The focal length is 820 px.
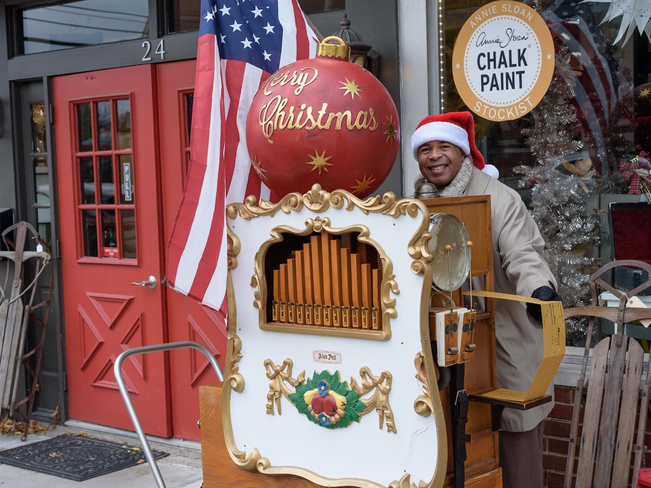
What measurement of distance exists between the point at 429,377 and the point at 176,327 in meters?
3.24

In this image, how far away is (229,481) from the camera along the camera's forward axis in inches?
110

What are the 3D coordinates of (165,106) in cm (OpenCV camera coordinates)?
(-100, -86, 518)

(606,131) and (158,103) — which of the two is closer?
(606,131)

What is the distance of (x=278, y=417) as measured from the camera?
8.53 feet

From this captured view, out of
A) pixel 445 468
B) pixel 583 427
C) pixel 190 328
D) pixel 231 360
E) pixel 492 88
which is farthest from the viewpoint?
pixel 190 328

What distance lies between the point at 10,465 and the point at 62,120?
2.28m

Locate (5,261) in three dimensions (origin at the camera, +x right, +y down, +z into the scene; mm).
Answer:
(-2261, 121, 5893)

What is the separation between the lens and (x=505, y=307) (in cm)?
280

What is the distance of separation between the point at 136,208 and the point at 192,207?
265cm

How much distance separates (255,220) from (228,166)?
1.44 ft

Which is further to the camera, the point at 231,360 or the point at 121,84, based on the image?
the point at 121,84

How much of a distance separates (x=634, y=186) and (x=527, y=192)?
20.3 inches

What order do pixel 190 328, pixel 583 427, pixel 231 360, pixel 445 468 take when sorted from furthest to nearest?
pixel 190 328
pixel 583 427
pixel 231 360
pixel 445 468

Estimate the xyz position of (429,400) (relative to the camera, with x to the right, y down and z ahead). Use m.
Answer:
(0.28, 0.43, 2.24)

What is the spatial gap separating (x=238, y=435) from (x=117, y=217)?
310 cm

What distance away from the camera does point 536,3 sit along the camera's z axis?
399 centimetres

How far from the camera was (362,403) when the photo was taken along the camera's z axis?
7.78ft

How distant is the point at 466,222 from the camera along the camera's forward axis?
2499 mm

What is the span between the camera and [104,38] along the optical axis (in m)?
5.57

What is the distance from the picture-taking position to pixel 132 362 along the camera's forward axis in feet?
17.7

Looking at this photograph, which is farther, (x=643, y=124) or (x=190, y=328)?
(x=190, y=328)

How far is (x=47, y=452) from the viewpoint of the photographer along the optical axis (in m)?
5.31
